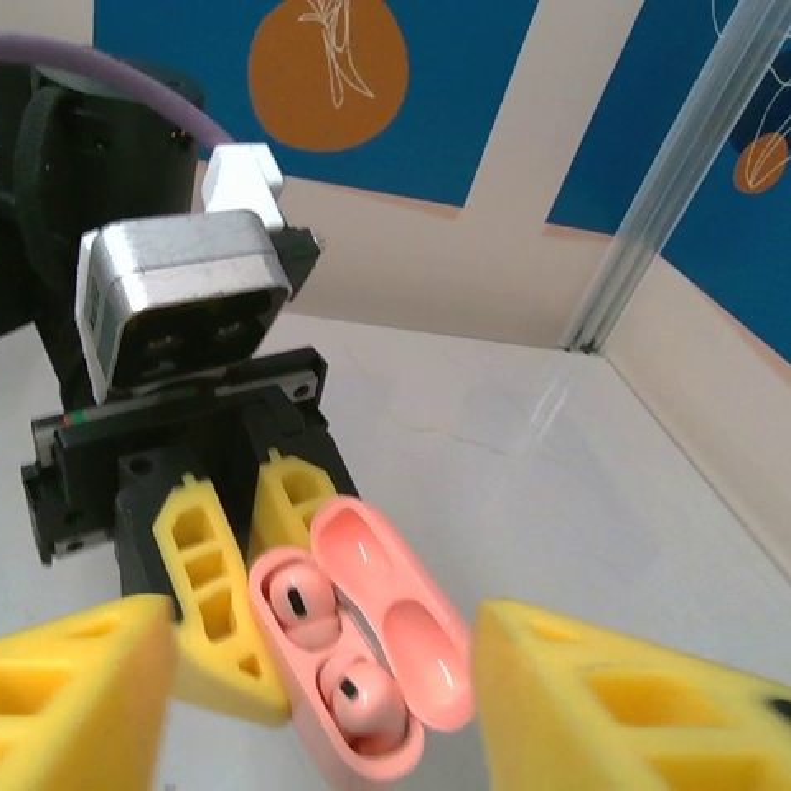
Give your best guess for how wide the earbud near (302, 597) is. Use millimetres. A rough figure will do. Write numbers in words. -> Fourteen millimetres
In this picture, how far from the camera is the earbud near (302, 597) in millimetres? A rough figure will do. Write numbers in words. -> One hundred fifty-two millimetres
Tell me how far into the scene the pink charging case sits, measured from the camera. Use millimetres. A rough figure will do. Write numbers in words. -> One hundred sixty millimetres
